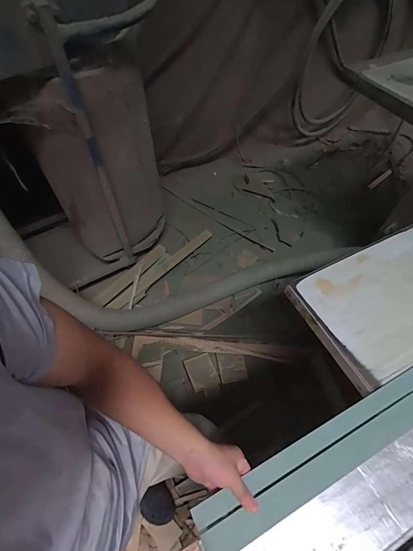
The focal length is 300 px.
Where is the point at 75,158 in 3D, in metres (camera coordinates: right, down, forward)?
(-0.491, -0.439, 1.128)

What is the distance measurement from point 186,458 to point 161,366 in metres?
0.95

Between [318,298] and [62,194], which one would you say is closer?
[318,298]

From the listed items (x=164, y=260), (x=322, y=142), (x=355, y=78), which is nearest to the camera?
(x=355, y=78)

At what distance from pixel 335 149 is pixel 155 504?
2.40 metres

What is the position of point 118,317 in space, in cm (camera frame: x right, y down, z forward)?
(-41.1, 19.7, 140.3)

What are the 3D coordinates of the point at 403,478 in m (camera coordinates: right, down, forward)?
(0.311, 0.322, 0.476)

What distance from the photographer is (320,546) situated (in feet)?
1.42

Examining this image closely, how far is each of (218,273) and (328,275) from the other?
1076 mm

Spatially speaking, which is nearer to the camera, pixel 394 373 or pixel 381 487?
pixel 381 487

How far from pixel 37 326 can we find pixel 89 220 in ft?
4.30

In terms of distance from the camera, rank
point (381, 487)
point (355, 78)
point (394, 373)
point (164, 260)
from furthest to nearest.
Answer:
point (164, 260), point (355, 78), point (394, 373), point (381, 487)

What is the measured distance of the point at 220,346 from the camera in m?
1.43

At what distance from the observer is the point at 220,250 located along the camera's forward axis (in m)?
1.77

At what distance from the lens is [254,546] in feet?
1.41

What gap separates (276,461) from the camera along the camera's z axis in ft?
1.59

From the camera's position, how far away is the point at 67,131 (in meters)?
1.01

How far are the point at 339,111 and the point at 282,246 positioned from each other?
1182mm

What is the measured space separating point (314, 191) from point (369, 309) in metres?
1.55

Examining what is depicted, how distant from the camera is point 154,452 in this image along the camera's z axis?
0.57m

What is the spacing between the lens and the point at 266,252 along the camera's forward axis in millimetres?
1762

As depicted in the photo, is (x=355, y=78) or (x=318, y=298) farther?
(x=355, y=78)

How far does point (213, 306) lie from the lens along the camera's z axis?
1546 mm
